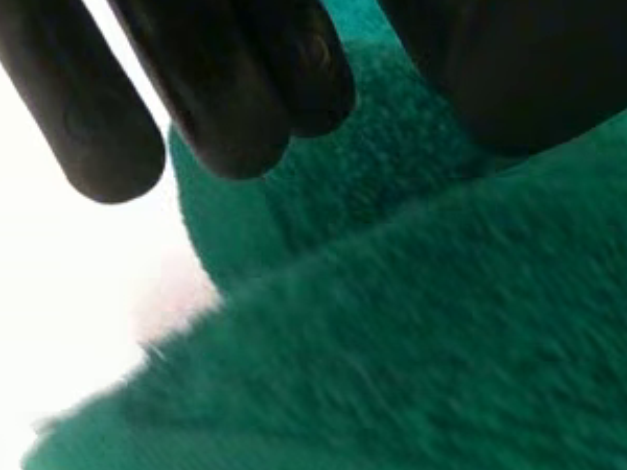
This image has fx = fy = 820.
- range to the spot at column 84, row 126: 12.1cm
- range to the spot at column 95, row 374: 23.1cm
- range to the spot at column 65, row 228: 28.5cm
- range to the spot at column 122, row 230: 27.0cm
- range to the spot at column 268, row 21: 13.6cm
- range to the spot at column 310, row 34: 13.6cm
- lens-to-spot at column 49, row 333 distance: 25.2cm
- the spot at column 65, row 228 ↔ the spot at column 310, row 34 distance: 17.4cm
